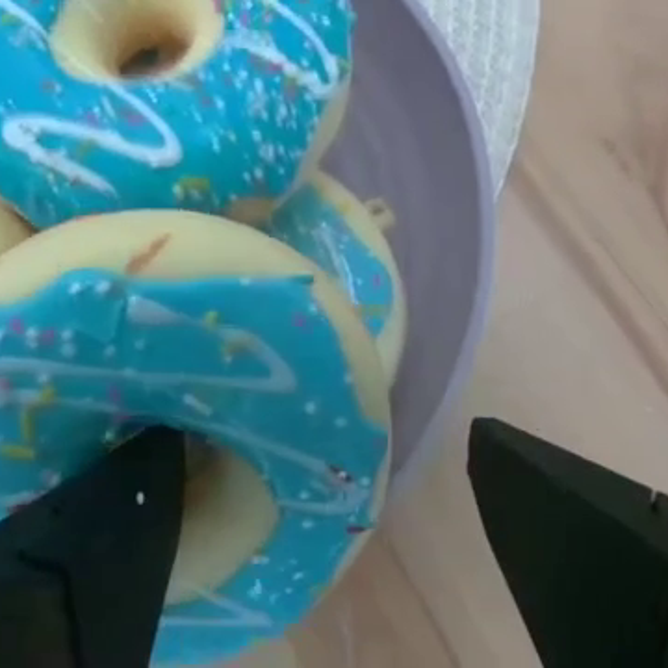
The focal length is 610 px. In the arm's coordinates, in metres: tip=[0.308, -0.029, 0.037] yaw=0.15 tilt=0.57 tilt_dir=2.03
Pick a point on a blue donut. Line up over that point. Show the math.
Blue donut: at (188, 140)
Where the gripper would land: (328, 441)
Error right in the picture ≈ -0.022 m
Error up in the picture ≈ 0.051 m
Picture right, in the arm's axes = (cos(yaw), sin(yaw)) = (cos(0.15), sin(0.15)) = (0.989, 0.149)
Picture up, in the arm's axes = (-sin(yaw), cos(yaw)) = (-0.149, 0.989)
Move = error right × picture right + error up × picture up = -0.022 × (0.989, 0.149) + 0.051 × (-0.149, 0.989) = (-0.029, 0.047) m
New position = tip + move = (0.308, -0.029) + (-0.029, 0.047) = (0.279, 0.018) m
Distance to move = √((-0.029)² + 0.047²) = 0.055 m
Lined up before moving (within 0.02 m)? 0.055 ≥ 0.02, so no
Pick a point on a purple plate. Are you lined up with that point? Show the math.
Purple plate: at (407, 158)
Where the gripper would land: (328, 441)
Error right in the picture ≈ 0.018 m
Error up in the picture ≈ 0.069 m
Picture right, in the arm's axes = (cos(yaw), sin(yaw)) = (cos(0.15), sin(0.15)) = (0.989, 0.149)
Picture up, in the arm's axes = (-sin(yaw), cos(yaw)) = (-0.149, 0.989)
Move = error right × picture right + error up × picture up = 0.018 × (0.989, 0.149) + 0.069 × (-0.149, 0.989) = (0.008, 0.071) m
New position = tip + move = (0.308, -0.029) + (0.008, 0.071) = (0.316, 0.042) m
Distance to move = √(0.008² + 0.071²) = 0.071 m
Lined up (within 0.02 m)? 0.071 ≥ 0.02, so no
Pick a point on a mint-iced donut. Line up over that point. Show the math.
Mint-iced donut: at (151, 316)
Where the gripper would land: (328, 441)
Error right in the picture ≈ -0.020 m
Error up in the picture ≈ 0.016 m
Picture right, in the arm's axes = (cos(yaw), sin(yaw)) = (cos(0.15), sin(0.15)) = (0.989, 0.149)
Picture up, in the arm's axes = (-sin(yaw), cos(yaw)) = (-0.149, 0.989)
Move = error right × picture right + error up × picture up = -0.020 × (0.989, 0.149) + 0.016 × (-0.149, 0.989) = (-0.022, 0.013) m
New position = tip + move = (0.308, -0.029) + (-0.022, 0.013) = (0.286, -0.016) m
Distance to move = √((-0.022)² + 0.013²) = 0.026 m
Lined up before moving (within 0.02 m)? 0.026 ≥ 0.02, so no
